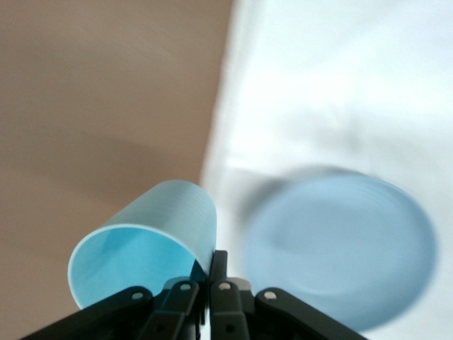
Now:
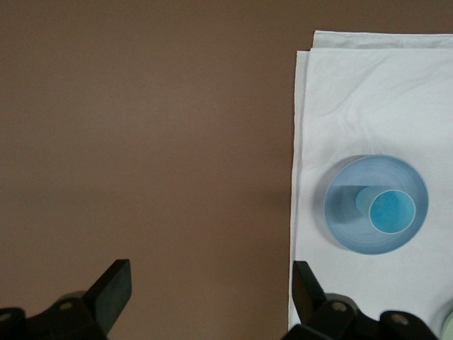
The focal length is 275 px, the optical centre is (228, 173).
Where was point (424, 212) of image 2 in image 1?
[420, 292]
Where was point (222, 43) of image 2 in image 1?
out of view
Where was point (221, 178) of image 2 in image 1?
[84, 149]
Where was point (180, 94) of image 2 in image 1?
out of view
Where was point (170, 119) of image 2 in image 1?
out of view
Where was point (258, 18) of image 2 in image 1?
out of view
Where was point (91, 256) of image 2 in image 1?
out of view
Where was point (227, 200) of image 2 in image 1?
[92, 187]
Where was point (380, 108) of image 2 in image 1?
[405, 82]
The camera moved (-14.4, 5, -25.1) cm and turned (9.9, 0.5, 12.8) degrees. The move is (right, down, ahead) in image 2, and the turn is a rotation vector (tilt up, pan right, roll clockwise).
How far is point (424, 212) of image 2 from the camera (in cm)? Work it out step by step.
In image 1: (420, 292)
Lens distortion: small
With the camera's turn undone = (420, 292) rotated by (-9.9, -0.5, -12.8) degrees = (460, 301)
Disparity in y = 301 - 212 = 89 px
Pixels from centre = 301 - 173 = 128 px
Depth = (focal length × move down - pixels from centre × move ahead) / disparity = (275 × 5 - 128 × (-25.1)) / 89 = (1375 - (-3212.8)) / 89 = 4587.8 / 89 = 51.5 cm
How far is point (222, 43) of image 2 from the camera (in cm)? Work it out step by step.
In image 1: out of view, so can't triangulate
Depth ≈ 50.8 cm
